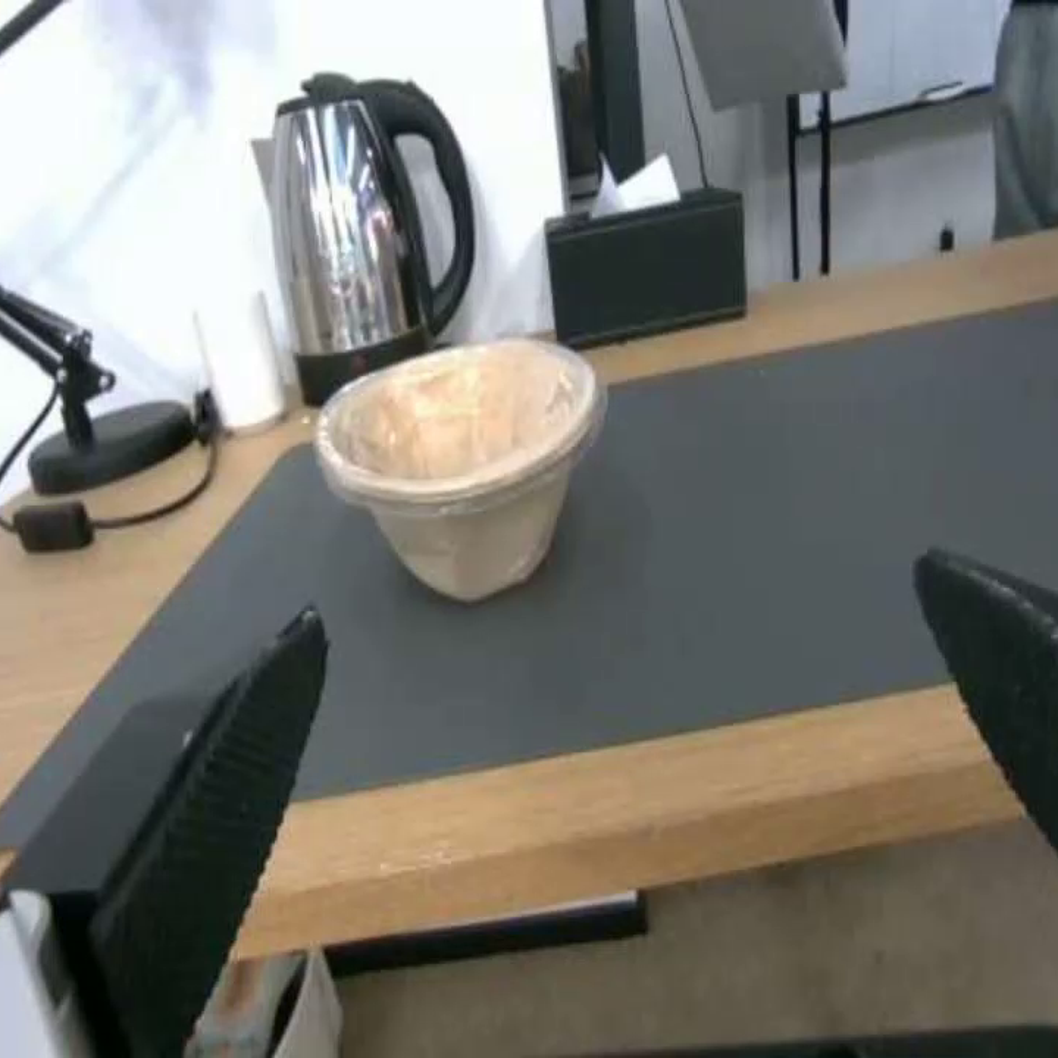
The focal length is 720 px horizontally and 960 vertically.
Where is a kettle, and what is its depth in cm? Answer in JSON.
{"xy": [363, 303], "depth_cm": 69.8}
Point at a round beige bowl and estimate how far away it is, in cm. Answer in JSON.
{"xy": [456, 443], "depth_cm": 45.1}
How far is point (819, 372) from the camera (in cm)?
54.8
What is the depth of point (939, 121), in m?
2.626
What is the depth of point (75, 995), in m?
0.065
